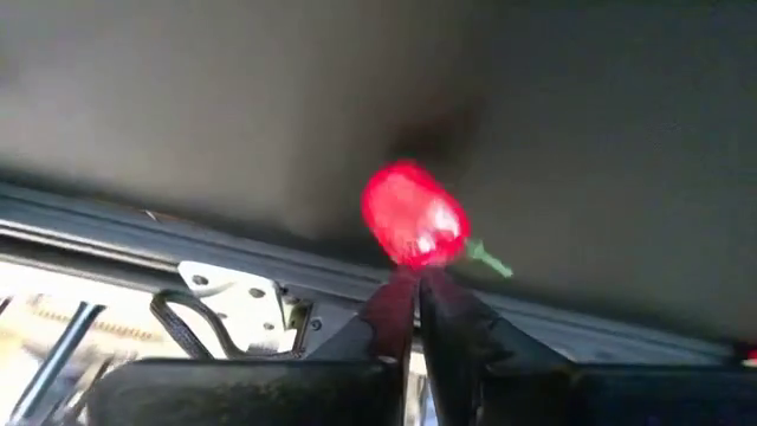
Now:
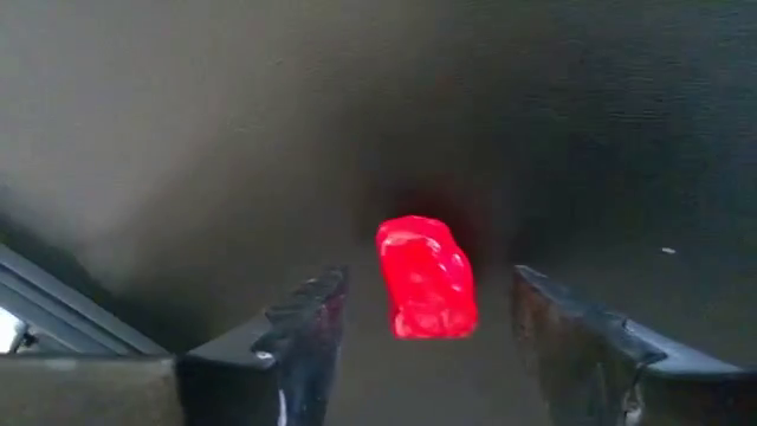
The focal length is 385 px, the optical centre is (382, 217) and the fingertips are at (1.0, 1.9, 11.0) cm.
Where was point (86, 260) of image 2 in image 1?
[285, 225]
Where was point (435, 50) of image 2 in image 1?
out of view
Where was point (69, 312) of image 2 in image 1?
[290, 264]
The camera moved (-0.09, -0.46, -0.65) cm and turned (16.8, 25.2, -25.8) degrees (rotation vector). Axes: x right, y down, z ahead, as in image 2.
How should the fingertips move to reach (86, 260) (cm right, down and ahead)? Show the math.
In image 1: (285, 225)
Lens distortion: too large to triangulate
Depth by eye ≈ 15.7 cm
Right of the camera = (x − centre x) × depth / focal length = (86 − 382) × 15.7 / 385 = -12.1 cm
Down from the camera = (y − centre y) × depth / focal length = (260 − 217) × 15.7 / 385 = 1.8 cm
From the fingertips = (right, down, depth) − fingertips = (-12.1, 1.8, 15.7) − (1.0, 1.9, 11.0) = (-13.1, -0.1, 4.7) cm
Is that point where the fingertips would close? no
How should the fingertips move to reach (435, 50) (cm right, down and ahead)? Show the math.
In image 1: out of view, so can't triangulate
Depth by eye ≈ 9.3 cm
Right of the camera = (x − centre x) × depth / focal length = (435 − 382) × 9.3 / 385 = 1.3 cm
Down from the camera = (y − centre y) × depth / focal length = (50 − 217) × 9.3 / 385 = -4.0 cm
From the fingertips = (right, down, depth) − fingertips = (1.3, -4.0, 9.3) − (1.0, 1.9, 11.0) = (0.3, -5.9, -1.7) cm
Is that point where the fingertips would close? no
